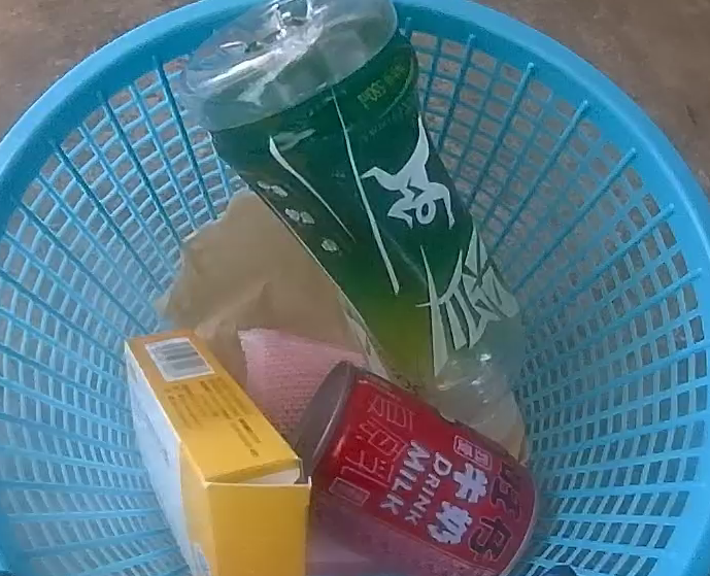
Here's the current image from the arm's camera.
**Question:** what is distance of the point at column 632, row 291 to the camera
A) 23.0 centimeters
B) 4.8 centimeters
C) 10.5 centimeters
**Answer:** A) 23.0 centimeters

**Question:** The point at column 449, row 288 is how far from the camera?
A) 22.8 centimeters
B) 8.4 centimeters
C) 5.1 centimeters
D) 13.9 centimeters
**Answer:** A) 22.8 centimeters

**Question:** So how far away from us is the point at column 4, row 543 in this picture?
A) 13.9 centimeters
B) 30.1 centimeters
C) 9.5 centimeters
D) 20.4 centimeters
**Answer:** A) 13.9 centimeters

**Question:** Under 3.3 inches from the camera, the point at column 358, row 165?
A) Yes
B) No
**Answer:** B) No

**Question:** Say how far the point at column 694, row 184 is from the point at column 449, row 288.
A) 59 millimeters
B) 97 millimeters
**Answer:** B) 97 millimeters

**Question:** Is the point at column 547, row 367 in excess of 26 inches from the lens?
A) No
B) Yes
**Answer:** A) No

